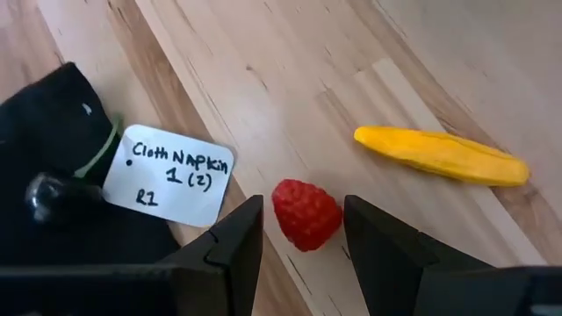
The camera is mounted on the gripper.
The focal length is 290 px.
| depth to the white paper tag | 0.121 m. |
| the slim yellow toy pod overall length | 0.067 m. |
| sensor-to-small red toy raspberry distance | 0.101 m. |
| the slim yellow toy pod_width | 0.016 m. |
